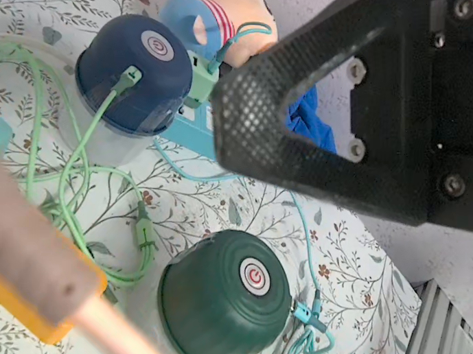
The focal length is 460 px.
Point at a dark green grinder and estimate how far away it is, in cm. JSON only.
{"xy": [223, 290], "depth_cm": 29.3}
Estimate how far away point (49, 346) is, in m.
0.310
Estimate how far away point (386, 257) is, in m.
0.642
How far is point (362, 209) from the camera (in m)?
0.132
